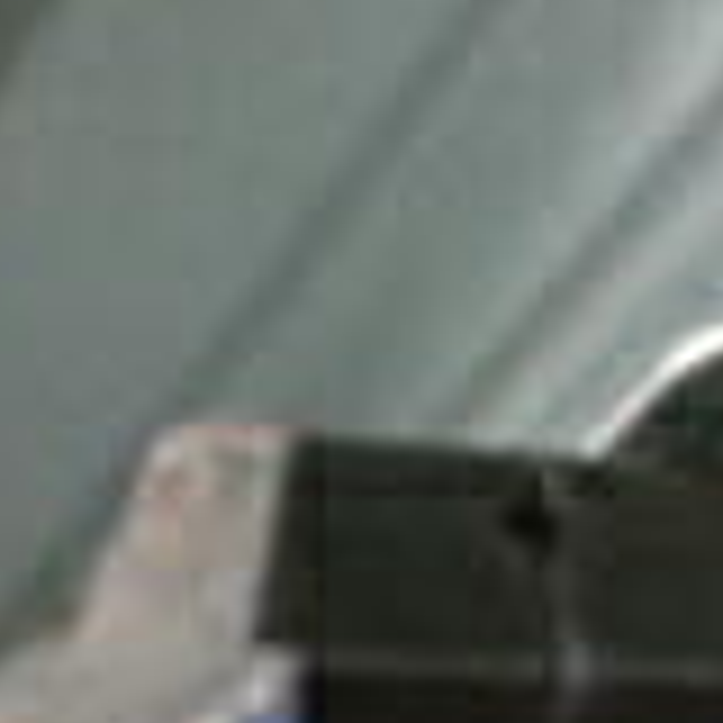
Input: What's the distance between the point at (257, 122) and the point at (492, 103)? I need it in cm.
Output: 3.0
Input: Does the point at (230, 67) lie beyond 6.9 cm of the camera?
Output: Yep.
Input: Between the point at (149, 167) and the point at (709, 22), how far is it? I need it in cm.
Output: 6.4
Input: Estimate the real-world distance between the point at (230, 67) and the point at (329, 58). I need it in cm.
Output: 1.4
